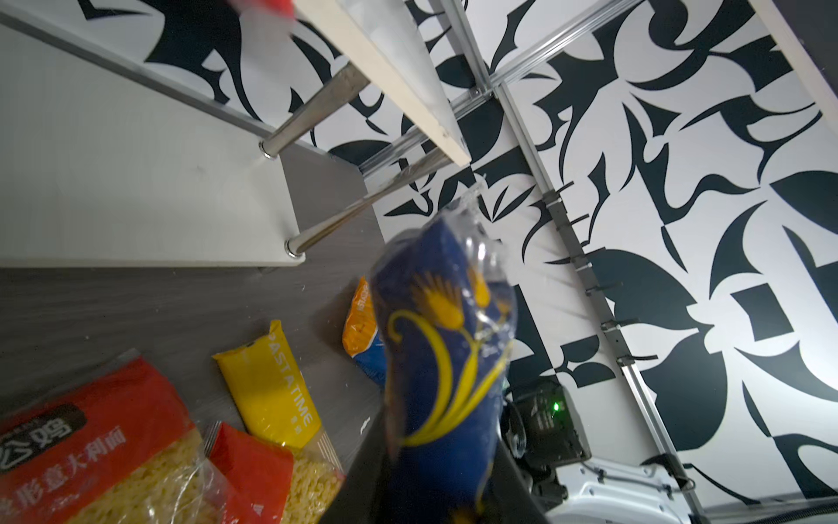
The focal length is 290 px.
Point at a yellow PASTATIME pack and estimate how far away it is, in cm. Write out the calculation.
Position in the image: (260, 370)
Edges: (249, 345), (298, 448)
Size in pixels = sqrt((298 - 249)^2 + (448 - 345)^2) = 114 px
True size: about 13.7 cm
Distance = focal length * true size / size in pixels = 290 * 13.7 / 114 = 34.9 cm
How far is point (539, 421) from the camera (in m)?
0.264
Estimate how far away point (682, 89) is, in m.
0.624
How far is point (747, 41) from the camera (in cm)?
58.3
